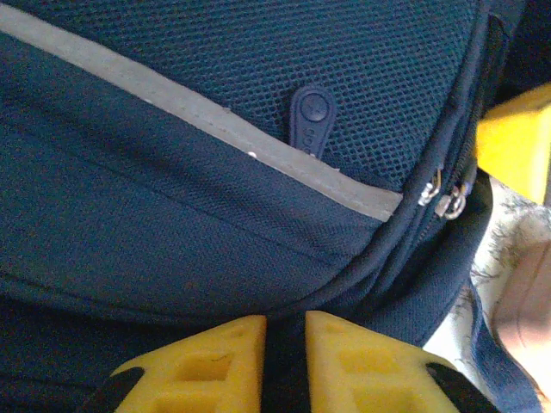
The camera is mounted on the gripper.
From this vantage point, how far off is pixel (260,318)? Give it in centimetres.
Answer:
Maybe 8.6 centimetres.
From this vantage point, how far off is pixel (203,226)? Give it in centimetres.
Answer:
Maybe 8.9 centimetres.
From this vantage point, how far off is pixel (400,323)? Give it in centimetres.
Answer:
Maybe 10.7 centimetres.
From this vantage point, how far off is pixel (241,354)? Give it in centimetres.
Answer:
Maybe 6.9 centimetres.
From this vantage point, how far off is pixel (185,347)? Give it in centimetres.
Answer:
Maybe 7.3 centimetres.
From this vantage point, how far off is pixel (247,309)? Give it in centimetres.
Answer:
Maybe 9.4 centimetres.
